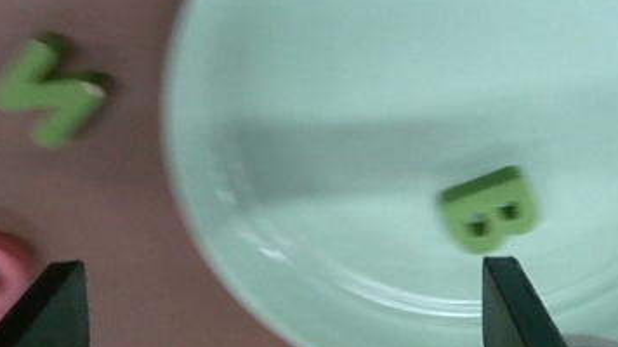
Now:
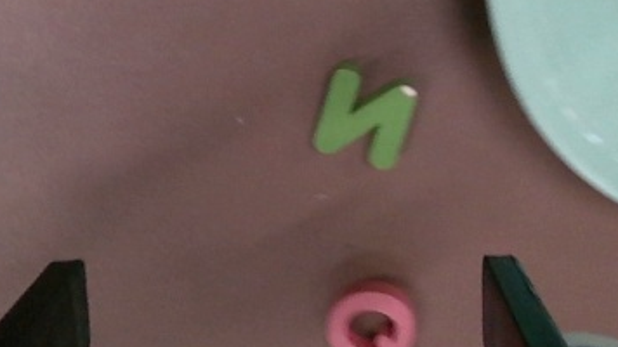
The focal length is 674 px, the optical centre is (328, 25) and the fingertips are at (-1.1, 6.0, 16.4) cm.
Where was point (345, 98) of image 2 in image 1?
[31, 68]
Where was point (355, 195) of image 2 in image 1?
[13, 155]
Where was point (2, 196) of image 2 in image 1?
out of view
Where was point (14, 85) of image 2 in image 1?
out of view
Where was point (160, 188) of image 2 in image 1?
out of view
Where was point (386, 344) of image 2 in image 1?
out of view
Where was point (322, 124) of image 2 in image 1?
[1, 80]
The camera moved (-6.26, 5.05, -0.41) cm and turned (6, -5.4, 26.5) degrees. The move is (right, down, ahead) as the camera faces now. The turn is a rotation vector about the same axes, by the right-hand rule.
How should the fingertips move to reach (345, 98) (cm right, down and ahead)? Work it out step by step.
Same point in image 1: (31, 68)
Lens distortion: small
Without the rotation = (31, 68) rotated by (-6, 5.4, -26.5) degrees = (161, 248)
Disparity in x = 161 - 345 = -184 px
Pixels from centre = 161 - 328 = -167 px
Depth = (focal length * move right - pixels from centre * move ahead) / disparity = (674 * (-6.26) - (-167) * (-0.41)) / (-184) = (-4219.24 - 68.47) / (-184) = -4287.71 / (-184) = 23.3 cm
Right of the camera = (x - centre x) * depth / focal length = (345 - 328) * 23.3 / 674 = 0.6 cm
Down from the camera = (y - centre y) * depth / focal length = (98 - 25) * 23.3 / 674 = 2.5 cm
From the fingertips = (right, down, depth) - fingertips = (0.6, 2.5, 23.3) - (-1.1, 6.0, 16.4) = (1.7, -3.5, 6.9) cm
Between the fingers? no
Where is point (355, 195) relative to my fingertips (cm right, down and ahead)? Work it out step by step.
Same point in image 1: (13, 155)
Lens distortion: small
Without the rotation = (13, 155) rotated by (-6, 5.4, -26.5) degrees = (181, 336)
Disparity in x = 181 - 355 = -174 px
Pixels from centre = 181 - 328 = -147 px
Depth = (focal length * move right - pixels from centre * move ahead) / disparity = (674 * (-6.26) - (-147) * (-0.41)) / (-174) = (-4219.24 - 60.27) / (-174) = -4279.51 / (-174) = 24.6 cm
Right of the camera = (x - centre x) * depth / focal length = (355 - 328) * 24.6 / 674 = 1.0 cm
Down from the camera = (y - centre y) * depth / focal length = (195 - 25) * 24.6 / 674 = 6.2 cm
From the fingertips = (right, down, depth) - fingertips = (1.0, 6.2, 24.6) - (-1.1, 6.0, 16.4) = (2.1, 0.2, 8.2) cm
Between the fingers? no
